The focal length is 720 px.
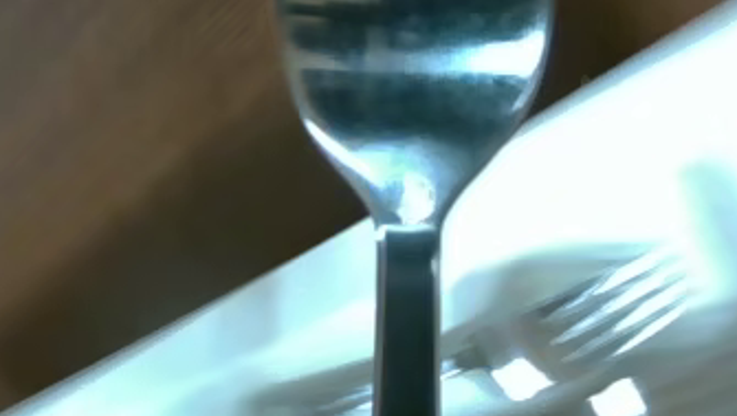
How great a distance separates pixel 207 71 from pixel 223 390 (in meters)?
0.128

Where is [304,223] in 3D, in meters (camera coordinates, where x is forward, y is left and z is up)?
(0.253, 0.022, -0.006)

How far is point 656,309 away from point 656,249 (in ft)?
0.058

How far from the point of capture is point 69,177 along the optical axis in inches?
12.08

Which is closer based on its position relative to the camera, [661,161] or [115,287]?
[661,161]

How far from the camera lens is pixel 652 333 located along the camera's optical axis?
20.1 cm

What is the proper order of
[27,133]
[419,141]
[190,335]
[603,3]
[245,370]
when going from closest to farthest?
[419,141] < [603,3] < [190,335] < [245,370] < [27,133]

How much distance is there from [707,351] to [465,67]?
5.99 inches

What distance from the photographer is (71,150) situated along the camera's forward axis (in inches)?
11.79

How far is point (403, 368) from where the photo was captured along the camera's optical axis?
0.090 meters

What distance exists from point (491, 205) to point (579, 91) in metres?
0.040

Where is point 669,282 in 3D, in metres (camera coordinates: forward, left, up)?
(0.194, -0.084, -0.021)

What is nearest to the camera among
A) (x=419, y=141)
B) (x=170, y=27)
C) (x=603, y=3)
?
(x=419, y=141)

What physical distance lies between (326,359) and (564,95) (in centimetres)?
13.5

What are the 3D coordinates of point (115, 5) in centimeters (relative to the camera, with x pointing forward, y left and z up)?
(25.9, 8.9, 7.2)

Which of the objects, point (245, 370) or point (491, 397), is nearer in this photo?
point (491, 397)

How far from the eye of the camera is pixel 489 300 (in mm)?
222

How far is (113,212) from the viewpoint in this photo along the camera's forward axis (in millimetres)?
301

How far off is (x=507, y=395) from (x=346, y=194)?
0.277ft

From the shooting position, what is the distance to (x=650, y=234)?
0.637 ft

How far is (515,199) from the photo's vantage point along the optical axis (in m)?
0.202

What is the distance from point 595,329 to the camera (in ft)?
0.684

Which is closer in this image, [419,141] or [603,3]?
[419,141]
